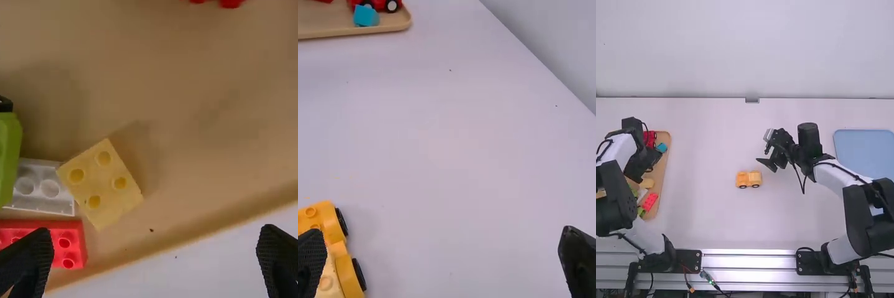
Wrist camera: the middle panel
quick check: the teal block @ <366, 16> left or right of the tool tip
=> Left.
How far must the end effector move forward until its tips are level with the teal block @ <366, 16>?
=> 38.7 cm.
